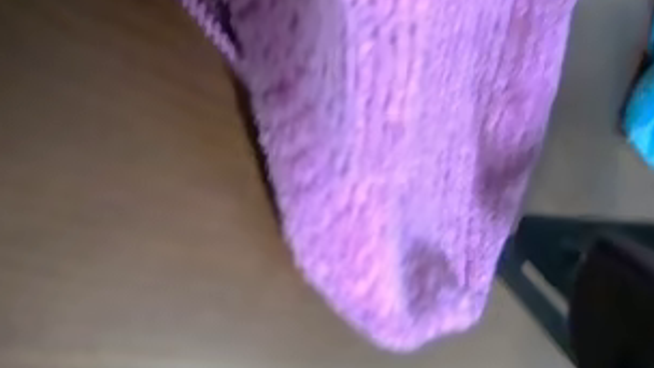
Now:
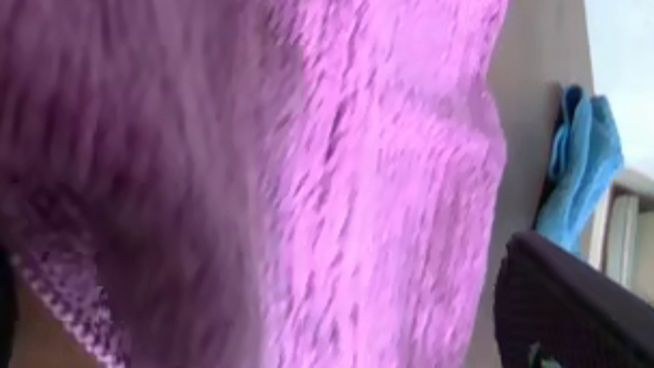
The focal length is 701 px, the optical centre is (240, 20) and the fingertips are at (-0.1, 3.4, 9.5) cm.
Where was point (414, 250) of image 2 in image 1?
[486, 52]
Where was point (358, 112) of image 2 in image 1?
out of view
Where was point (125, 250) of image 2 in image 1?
out of view
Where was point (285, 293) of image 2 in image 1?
out of view
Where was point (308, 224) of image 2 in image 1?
out of view
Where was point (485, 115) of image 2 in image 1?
out of view
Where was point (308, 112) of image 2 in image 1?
out of view
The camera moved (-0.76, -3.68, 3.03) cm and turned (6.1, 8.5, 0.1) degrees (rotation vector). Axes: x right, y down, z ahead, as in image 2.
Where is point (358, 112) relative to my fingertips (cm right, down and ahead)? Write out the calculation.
Match in image 1: out of view, so can't triangulate
Estimated depth ≈ 14.7 cm
Right of the camera = (x − centre x) × depth / focal length = (358 − 240) × 14.7 / 701 = 2.5 cm
Down from the camera = (y − centre y) × depth / focal length = (112 − 20) × 14.7 / 701 = 1.9 cm
From the fingertips = (right, down, depth) − fingertips = (2.5, 1.9, 14.7) − (-0.1, 3.4, 9.5) = (2.6, -1.5, 5.2) cm
Would closing now pinch that exact spot? no
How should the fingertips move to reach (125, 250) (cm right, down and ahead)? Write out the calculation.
Match in image 1: out of view, so can't triangulate
Estimated depth ≈ 8.3 cm
Right of the camera = (x − centre x) × depth / focal length = (125 − 240) × 8.3 / 701 = -1.4 cm
Down from the camera = (y − centre y) × depth / focal length = (250 − 20) × 8.3 / 701 = 2.7 cm
From the fingertips = (right, down, depth) − fingertips = (-1.4, 2.7, 8.3) − (-0.1, 3.4, 9.5) = (-1.3, -0.7, -1.2) cm
Would closing now pinch that exact spot? maybe
